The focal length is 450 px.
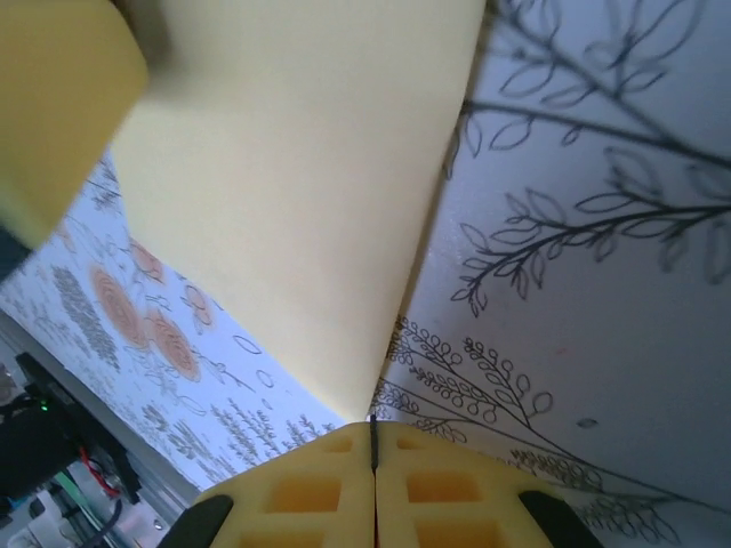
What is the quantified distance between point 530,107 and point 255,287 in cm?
7.7

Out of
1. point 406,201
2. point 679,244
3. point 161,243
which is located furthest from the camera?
point 161,243

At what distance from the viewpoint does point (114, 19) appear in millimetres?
75

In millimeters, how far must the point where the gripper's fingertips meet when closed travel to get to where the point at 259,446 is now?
77

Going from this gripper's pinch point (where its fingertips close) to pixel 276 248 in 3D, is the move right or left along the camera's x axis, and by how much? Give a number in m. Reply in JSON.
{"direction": "left", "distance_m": 0.021}

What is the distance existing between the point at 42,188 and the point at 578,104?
76 millimetres

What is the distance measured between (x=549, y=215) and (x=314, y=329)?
0.196ft

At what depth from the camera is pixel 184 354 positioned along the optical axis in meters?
0.16

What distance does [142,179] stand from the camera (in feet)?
0.40

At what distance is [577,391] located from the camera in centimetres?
6.5

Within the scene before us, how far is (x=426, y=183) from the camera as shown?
66 mm

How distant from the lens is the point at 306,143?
3.04 inches

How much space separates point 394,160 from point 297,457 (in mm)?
51

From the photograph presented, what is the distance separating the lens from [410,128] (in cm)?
6.4

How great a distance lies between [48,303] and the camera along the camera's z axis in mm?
271

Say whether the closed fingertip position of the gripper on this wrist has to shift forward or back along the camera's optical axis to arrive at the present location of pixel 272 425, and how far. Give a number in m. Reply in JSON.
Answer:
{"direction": "forward", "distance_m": 0.046}

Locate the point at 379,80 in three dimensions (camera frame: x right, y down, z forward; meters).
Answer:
(0.002, -0.027, 0.063)

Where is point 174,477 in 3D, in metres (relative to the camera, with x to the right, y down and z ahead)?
(-0.116, 0.121, 0.263)

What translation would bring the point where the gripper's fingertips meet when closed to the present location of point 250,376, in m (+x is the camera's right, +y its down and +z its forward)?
(-0.037, -0.005, 0.040)

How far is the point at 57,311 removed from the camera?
0.869ft

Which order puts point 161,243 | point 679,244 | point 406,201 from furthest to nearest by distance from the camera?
point 161,243 → point 406,201 → point 679,244

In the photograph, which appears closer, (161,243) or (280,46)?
(280,46)

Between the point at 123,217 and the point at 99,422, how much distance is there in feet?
0.89

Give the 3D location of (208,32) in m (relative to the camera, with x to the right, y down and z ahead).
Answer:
(-0.029, -0.044, 0.080)

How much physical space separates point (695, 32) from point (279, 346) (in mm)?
99

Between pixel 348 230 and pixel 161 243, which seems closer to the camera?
pixel 348 230
